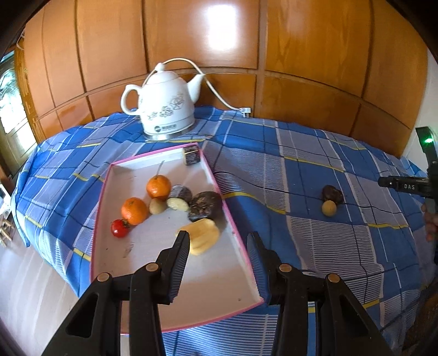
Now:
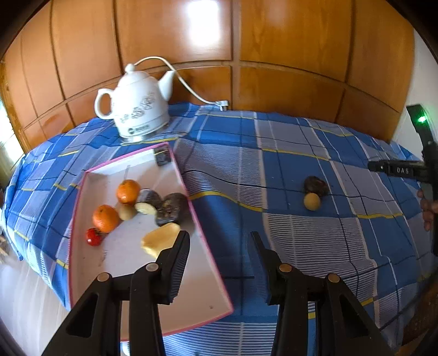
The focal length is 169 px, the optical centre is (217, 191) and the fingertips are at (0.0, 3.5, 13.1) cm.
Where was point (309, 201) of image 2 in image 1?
[327, 208]
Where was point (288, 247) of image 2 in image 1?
[308, 247]
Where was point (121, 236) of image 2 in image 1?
[149, 229]
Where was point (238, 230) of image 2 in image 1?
[266, 229]
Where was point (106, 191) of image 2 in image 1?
[132, 184]
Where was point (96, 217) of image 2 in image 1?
[125, 208]
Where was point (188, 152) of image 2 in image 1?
[215, 154]
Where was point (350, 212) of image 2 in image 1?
[362, 220]
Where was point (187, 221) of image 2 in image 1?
[220, 218]
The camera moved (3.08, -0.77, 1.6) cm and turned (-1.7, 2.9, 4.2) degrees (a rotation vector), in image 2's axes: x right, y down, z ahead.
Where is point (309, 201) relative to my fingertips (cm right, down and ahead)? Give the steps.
In image 1: (327, 208)
Lens distortion: too large to triangulate
Depth by eye ≈ 22.4 cm
Right of the camera ≈ 13.7 cm
Down from the camera ≈ 1.6 cm
From the fingertips = (right, down, depth) - fingertips = (13.7, 1.6, 22.4) - (0.0, 3.5, 13.1) = (13.7, -1.9, 9.3) cm
Between the fingers? no
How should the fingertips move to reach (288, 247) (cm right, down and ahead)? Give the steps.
In image 1: (308, 247)
Lens distortion: too large to triangulate
Depth by eye ≈ 19.0 cm
Right of the camera ≈ 8.9 cm
Down from the camera ≈ 7.1 cm
From the fingertips = (right, down, depth) - fingertips = (8.9, 7.1, 19.0) - (0.0, 3.5, 13.1) = (8.9, 3.6, 5.9) cm
Between the fingers? no
